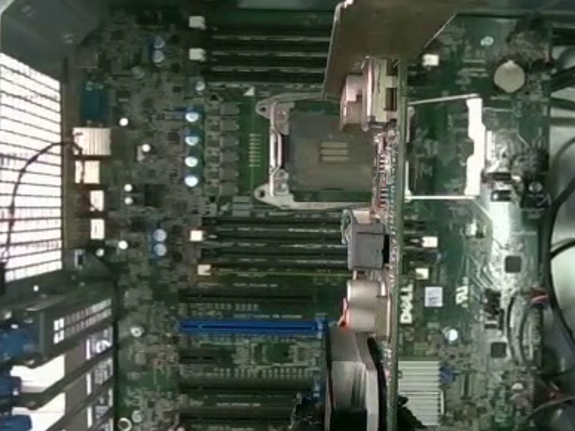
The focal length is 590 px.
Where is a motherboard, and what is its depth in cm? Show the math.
Pixel: (232, 185)
Edges: (92, 247), (535, 226)
Span in the image = sqrt((535 - 92)^2 + (247 - 226)^2) = 443 px
True span: about 29.3 cm
Distance from the camera = focal length * true span / span in the image = 590 * 29.3 / 443 = 39.0 cm
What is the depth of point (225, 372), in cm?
39.3
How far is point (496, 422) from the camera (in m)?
0.398
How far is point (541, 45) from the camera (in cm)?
38.3
